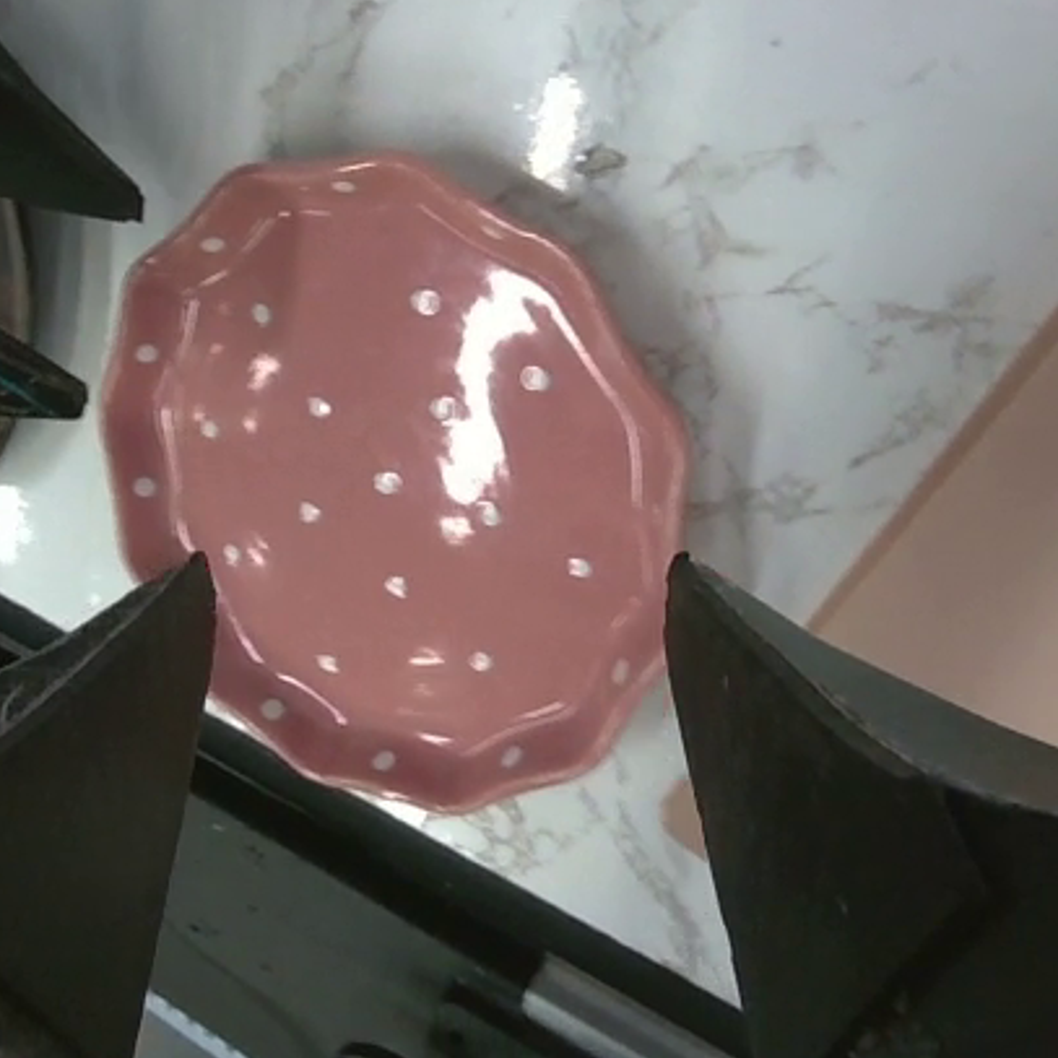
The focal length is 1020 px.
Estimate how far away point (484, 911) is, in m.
0.35
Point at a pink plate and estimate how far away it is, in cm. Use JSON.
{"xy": [383, 401], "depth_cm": 29.6}
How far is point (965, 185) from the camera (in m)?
0.22
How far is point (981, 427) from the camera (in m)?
0.23
